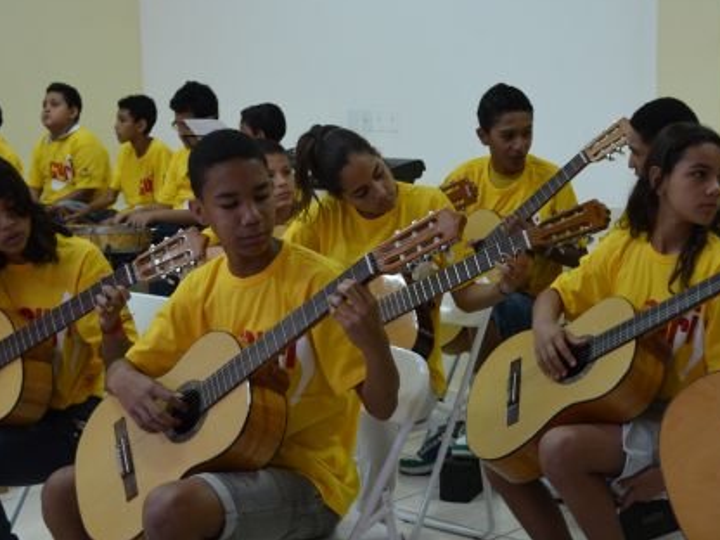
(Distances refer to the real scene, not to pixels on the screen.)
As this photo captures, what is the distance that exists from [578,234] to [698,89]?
285 cm

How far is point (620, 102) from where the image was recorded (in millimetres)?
5892

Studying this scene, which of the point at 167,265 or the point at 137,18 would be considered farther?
the point at 137,18

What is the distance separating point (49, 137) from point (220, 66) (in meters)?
1.59

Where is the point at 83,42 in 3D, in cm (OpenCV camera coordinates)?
(-184, -151, 865)

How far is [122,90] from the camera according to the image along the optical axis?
885cm

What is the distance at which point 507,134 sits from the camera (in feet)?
13.3

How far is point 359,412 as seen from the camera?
256 cm

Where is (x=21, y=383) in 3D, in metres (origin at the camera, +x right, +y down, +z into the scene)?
(-0.72, 0.24, 2.75)

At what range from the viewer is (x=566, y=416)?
253 cm

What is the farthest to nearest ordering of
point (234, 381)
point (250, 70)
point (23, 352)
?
point (250, 70)
point (23, 352)
point (234, 381)

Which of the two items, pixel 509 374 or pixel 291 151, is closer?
pixel 509 374

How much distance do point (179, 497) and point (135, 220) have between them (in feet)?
9.80

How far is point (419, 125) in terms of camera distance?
6805 mm

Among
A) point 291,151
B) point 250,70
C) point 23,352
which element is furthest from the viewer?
point 250,70

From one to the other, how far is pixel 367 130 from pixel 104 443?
4.75 metres

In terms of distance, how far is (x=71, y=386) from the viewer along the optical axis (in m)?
2.85

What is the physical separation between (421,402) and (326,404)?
0.66 feet

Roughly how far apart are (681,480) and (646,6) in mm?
3788

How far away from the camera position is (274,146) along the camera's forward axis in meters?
3.71

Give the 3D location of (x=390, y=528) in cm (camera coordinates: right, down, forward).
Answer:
(6, 50, 252)

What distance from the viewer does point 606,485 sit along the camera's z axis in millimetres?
2518

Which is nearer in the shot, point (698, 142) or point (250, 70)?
point (698, 142)
